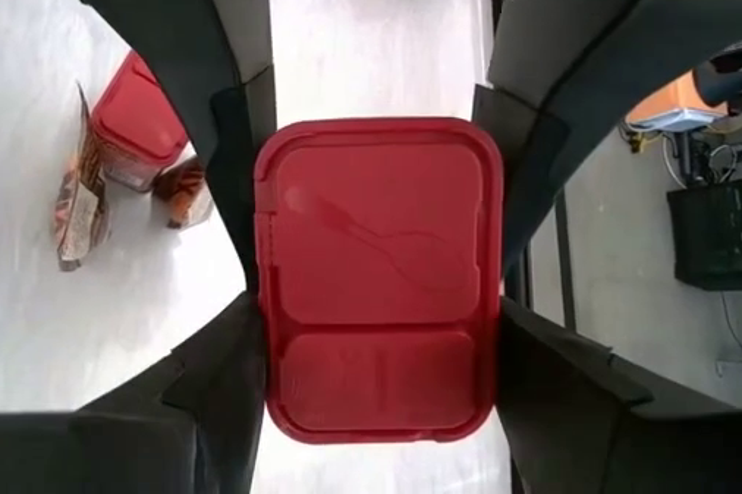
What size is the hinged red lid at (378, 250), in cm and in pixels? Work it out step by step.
Actual span ~ 6.2 cm
Edge pixels: (378, 118), (378, 441)
Apparent span = 441 - 118 = 323 px
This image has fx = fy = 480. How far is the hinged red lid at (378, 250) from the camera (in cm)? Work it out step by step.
Depth = focal length * actual span / apparent span = 480 * 6.2 / 323 = 9.2 cm
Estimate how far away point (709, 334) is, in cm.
228.4
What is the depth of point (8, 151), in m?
0.278
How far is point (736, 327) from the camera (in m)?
2.265
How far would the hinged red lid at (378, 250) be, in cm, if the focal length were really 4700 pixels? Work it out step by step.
Depth = focal length * actual span / apparent span = 4700 * 6.2 / 323 = 90.2 cm
